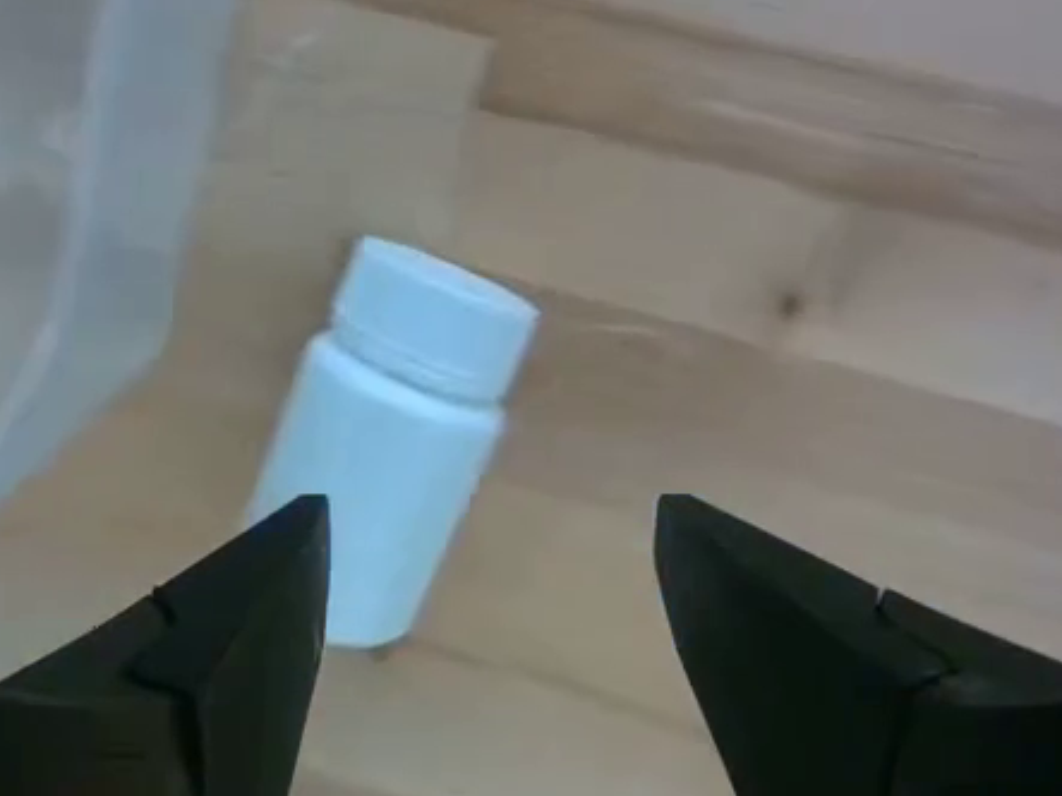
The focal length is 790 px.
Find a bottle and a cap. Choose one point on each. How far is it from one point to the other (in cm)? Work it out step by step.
Bottle: pixel (389, 427), depth ≈ 13.3 cm
Cap: pixel (432, 322), depth ≈ 13.0 cm
Gap in the image plane ≈ 1.9 cm
Depth gap = 13.3 − 13.0 = 0.3 cm
Total distance = √(gap in the image plane² + depth gap²) = √(1.9² + 0.3²) = 1.9 cm
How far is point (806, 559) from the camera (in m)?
0.086
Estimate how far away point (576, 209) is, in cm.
15.9
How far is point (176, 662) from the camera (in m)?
0.062
